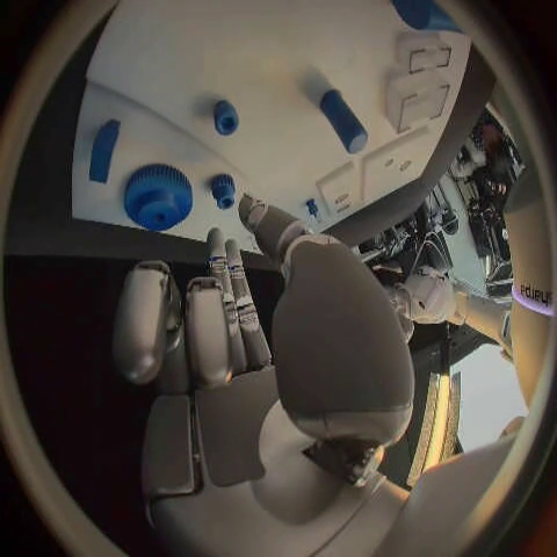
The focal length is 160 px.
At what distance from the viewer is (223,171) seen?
0.396ft

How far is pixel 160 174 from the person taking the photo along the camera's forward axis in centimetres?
8.7

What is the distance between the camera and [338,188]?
193 millimetres

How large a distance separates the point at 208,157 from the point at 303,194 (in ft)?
0.422

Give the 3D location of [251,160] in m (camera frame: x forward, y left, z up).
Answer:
(0.117, 0.019, 0.080)

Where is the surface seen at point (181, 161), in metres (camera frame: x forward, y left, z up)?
(0.095, 0.071, 0.072)

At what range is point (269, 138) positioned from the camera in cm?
10.1

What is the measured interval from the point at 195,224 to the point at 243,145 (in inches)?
4.05

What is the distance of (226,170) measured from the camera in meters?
0.121

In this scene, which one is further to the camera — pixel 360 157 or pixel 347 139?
pixel 360 157

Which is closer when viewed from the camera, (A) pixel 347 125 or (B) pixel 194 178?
(A) pixel 347 125

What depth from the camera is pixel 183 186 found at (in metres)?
0.105

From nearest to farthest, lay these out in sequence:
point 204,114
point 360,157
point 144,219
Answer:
1. point 204,114
2. point 144,219
3. point 360,157

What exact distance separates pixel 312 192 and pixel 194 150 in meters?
0.151

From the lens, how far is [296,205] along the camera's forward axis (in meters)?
0.214

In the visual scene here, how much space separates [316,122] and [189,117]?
0.295 feet

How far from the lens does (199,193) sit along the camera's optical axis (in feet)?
0.431

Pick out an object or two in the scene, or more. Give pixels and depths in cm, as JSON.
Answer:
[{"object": "blue gear", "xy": [158, 195], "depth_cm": 9.2}]
